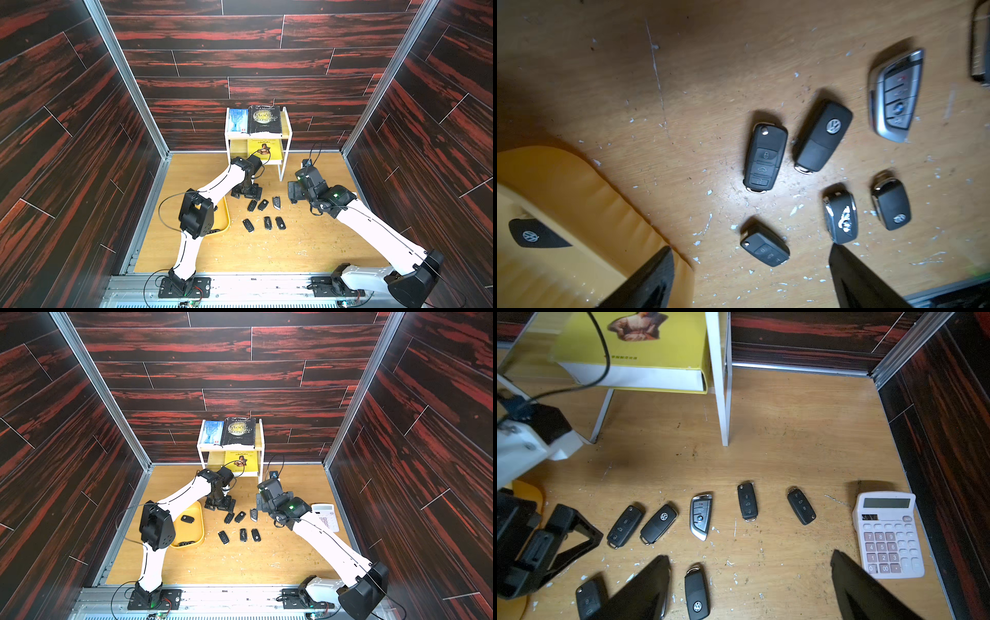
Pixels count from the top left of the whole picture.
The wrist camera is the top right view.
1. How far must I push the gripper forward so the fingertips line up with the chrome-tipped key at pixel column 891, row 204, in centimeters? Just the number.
9.2
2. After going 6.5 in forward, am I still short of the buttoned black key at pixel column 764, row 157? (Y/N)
N
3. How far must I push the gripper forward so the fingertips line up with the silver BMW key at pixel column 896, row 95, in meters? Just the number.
0.097
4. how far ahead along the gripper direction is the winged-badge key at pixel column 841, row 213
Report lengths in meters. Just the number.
0.084
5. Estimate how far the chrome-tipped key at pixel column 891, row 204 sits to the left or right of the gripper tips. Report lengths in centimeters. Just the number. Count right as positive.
+16.5
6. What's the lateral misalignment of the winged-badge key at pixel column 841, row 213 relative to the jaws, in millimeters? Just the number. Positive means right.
+103
